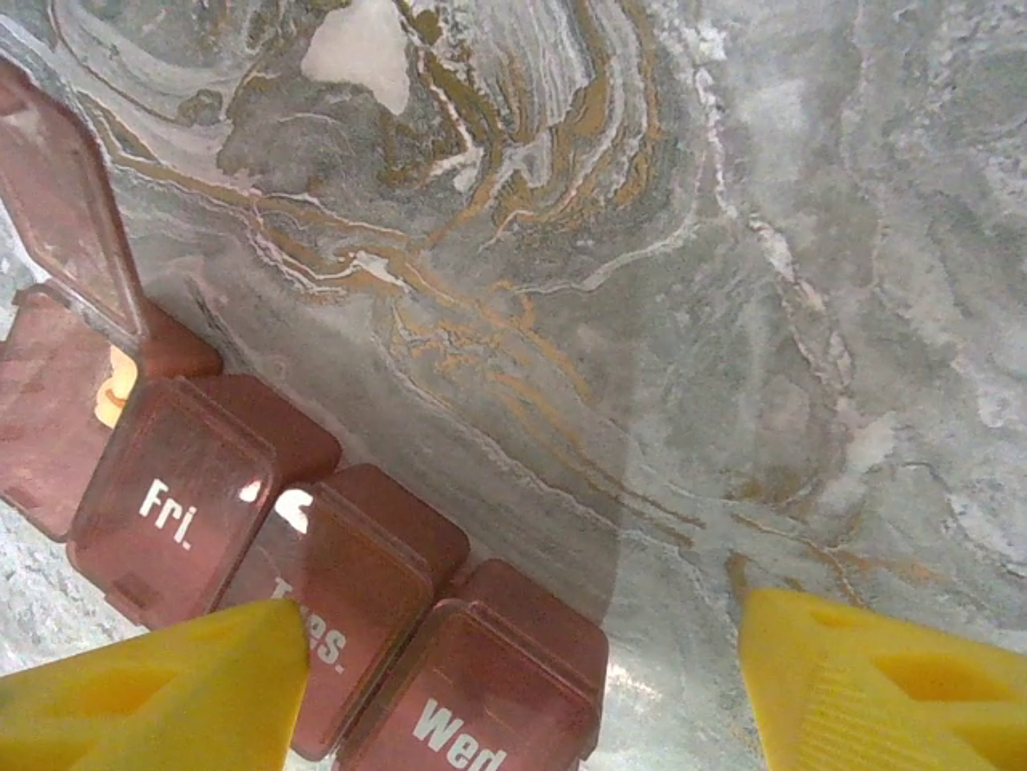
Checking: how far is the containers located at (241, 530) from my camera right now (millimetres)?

95 millimetres.

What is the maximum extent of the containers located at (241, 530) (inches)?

1.7 inches.

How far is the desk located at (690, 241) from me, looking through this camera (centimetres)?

9.8 centimetres.

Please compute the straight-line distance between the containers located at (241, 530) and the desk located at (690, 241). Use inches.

3.2 inches.

